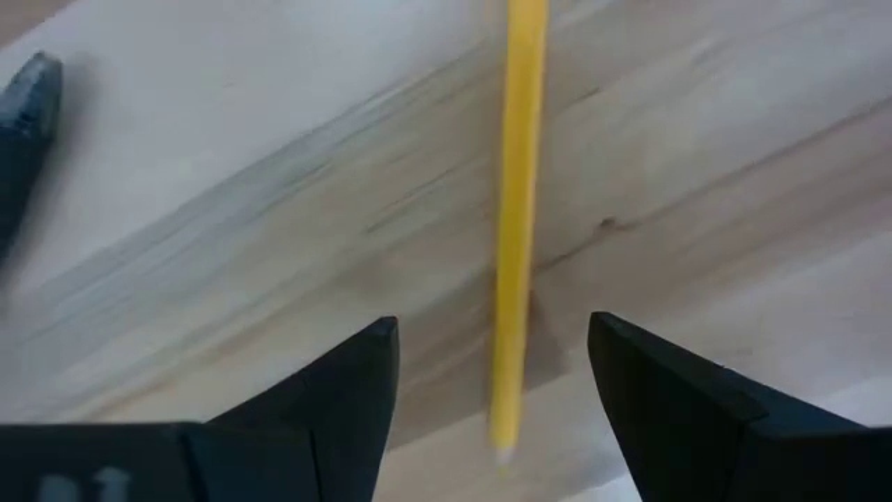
[request] how far from the dark pen are the gripper tips right now
No need to be exact.
[reply] 112 mm
[request] Determine the left-right offset of the yellow pencil from the fingertips. No need to be exact.
[reply] right by 5 mm
[request] Looking through the wrist camera, do I go up or down to face the yellow pencil head-on?
[reply] up
